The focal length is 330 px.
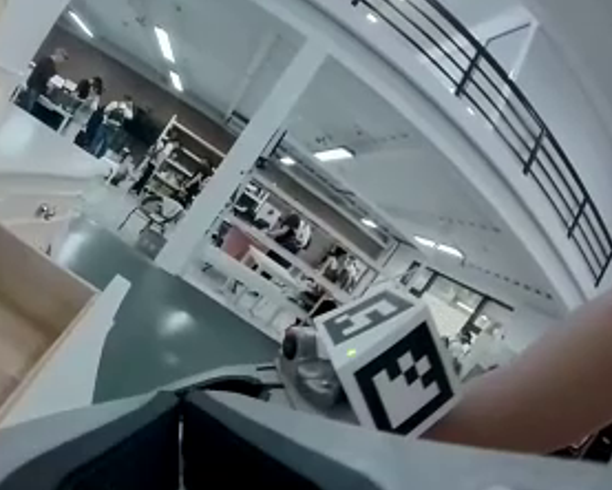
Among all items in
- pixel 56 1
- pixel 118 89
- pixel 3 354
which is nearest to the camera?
pixel 3 354

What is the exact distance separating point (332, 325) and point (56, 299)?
0.995 feet

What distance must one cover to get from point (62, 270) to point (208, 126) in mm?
4806

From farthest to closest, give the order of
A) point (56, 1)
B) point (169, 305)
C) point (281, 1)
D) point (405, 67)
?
1. point (405, 67)
2. point (281, 1)
3. point (169, 305)
4. point (56, 1)

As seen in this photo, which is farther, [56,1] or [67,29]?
[67,29]

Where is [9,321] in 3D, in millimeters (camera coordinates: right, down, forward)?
(-313, 91, 265)

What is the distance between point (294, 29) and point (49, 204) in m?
2.762

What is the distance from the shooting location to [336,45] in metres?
2.681

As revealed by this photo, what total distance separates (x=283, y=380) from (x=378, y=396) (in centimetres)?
7.3

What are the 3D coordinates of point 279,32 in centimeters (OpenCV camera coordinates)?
(-13.9, -197.2, 282.3)

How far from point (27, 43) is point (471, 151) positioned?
3667mm

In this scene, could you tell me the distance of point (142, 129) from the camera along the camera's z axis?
4232 millimetres

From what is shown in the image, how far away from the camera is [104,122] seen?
406.2 centimetres

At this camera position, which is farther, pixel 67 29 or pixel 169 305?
pixel 67 29

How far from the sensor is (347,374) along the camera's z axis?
0.542ft

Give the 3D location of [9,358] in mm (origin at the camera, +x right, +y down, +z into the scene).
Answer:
(-279, 121, 233)

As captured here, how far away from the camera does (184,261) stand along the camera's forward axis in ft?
8.995

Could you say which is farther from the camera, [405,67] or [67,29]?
[67,29]

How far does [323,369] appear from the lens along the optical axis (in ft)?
0.680

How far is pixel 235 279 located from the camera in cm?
348.8

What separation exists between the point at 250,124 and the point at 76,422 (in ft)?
9.106

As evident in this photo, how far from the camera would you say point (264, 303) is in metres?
3.634

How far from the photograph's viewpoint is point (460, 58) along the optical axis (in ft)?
10.991
